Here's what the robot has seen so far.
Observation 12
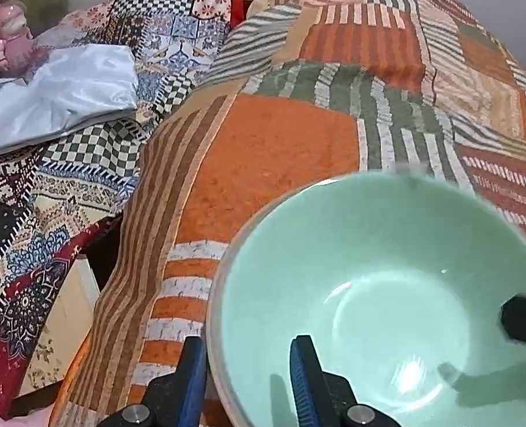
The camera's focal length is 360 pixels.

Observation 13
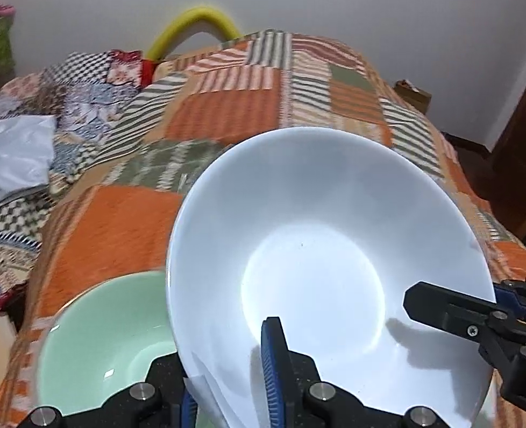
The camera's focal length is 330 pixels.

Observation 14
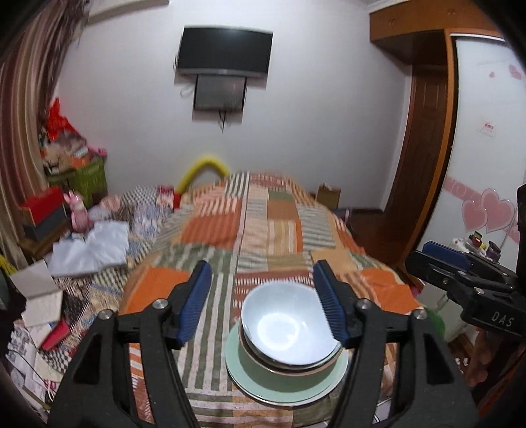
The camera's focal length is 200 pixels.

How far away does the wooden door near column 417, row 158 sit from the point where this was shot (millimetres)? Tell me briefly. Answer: Close to 1707 millimeters.
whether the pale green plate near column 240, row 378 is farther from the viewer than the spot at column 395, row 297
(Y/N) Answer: N
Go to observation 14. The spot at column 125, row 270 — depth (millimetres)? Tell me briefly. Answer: Roughly 591 millimeters.
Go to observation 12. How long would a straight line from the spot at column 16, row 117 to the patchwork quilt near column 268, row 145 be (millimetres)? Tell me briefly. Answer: The distance is about 480 millimeters.
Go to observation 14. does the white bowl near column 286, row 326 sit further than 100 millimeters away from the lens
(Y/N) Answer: Y
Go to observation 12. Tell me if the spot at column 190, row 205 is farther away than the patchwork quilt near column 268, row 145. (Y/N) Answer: N
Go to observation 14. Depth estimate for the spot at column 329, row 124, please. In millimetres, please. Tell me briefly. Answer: 1725 millimeters or so.
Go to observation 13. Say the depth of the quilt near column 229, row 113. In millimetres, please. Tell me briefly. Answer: About 510 millimeters from the camera.
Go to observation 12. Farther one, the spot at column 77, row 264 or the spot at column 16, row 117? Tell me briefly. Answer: The spot at column 16, row 117 is deeper.
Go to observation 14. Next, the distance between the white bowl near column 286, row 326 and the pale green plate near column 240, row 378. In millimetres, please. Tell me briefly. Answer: That's roughly 110 millimeters.
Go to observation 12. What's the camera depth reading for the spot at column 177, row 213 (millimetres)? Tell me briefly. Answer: The camera is 223 millimeters from the spot at column 177, row 213.
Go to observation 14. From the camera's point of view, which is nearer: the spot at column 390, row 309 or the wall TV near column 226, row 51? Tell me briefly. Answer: The spot at column 390, row 309, it seems.
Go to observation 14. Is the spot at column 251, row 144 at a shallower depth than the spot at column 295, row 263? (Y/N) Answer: N
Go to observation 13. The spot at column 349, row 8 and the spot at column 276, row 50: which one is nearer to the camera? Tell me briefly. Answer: The nearer one is the spot at column 276, row 50.
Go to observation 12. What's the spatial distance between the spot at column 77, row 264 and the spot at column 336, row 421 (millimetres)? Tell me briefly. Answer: It's about 296 millimeters.
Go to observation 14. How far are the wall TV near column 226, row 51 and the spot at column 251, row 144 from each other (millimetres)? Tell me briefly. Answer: I'd say 849 millimeters.
